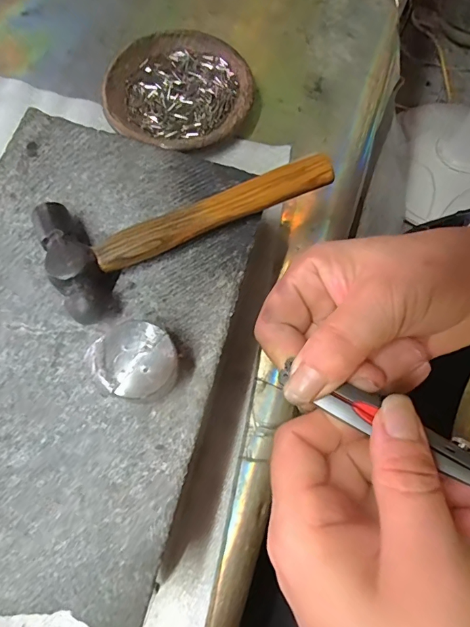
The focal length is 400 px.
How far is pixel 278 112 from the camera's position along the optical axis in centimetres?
31.7

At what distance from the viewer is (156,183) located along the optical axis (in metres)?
0.23

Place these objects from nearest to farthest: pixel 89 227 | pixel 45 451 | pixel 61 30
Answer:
pixel 45 451 → pixel 89 227 → pixel 61 30

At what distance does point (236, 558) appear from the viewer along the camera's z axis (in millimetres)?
222

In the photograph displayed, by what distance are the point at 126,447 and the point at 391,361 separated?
0.12 metres

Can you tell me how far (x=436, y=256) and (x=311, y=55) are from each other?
0.832ft

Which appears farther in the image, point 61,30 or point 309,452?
point 61,30

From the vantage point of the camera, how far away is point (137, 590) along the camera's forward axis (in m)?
0.17

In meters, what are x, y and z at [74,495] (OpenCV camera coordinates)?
(-0.070, 0.079, 0.176)

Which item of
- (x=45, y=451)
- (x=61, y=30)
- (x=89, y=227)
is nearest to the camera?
(x=45, y=451)

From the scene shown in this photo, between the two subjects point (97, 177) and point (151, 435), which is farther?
point (97, 177)

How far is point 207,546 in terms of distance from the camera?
0.22 m

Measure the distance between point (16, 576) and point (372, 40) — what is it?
0.43 m

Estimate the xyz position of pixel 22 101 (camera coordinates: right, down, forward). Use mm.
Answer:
(-167, -166, 317)

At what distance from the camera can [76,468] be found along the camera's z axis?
0.588ft

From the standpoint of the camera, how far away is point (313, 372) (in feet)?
0.53

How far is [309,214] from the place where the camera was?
286mm

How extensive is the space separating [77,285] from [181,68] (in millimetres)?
229

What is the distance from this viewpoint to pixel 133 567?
16.9 centimetres

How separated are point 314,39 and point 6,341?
0.34m

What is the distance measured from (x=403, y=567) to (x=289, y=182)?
0.573 ft

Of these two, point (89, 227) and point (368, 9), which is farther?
point (368, 9)

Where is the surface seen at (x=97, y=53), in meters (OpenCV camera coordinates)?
(-0.115, -0.217, 0.338)
